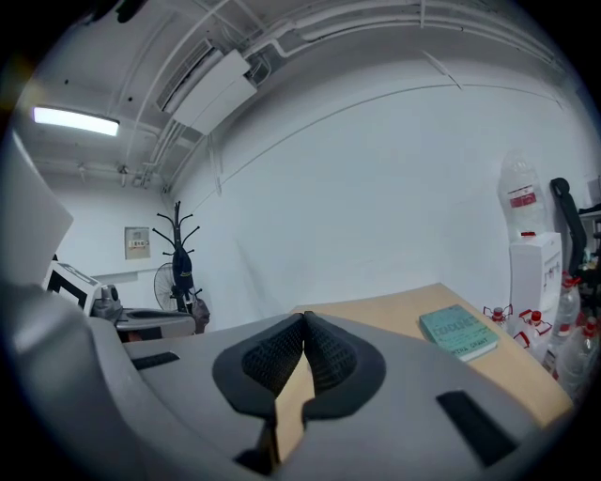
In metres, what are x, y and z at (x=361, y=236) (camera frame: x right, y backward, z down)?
(0.398, -0.929, -0.031)

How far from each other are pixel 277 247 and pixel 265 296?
0.51 m

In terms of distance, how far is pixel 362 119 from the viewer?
2.872 ft

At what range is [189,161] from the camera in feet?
6.58

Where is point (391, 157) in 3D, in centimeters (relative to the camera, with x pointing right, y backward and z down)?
(61.4, -81.5, -57.8)

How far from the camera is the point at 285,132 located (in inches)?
46.24

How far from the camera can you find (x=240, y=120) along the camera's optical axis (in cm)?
148.1

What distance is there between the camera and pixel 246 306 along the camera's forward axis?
4.758 ft

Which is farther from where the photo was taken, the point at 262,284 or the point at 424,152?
the point at 262,284

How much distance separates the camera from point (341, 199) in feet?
3.21

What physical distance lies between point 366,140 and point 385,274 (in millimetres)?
968

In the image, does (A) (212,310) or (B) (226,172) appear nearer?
(B) (226,172)

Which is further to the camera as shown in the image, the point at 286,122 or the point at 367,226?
the point at 286,122

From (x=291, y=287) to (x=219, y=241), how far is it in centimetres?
110.2

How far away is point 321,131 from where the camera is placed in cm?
102.1

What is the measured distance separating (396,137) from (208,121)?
2.02 meters

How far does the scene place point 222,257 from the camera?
1.61 meters
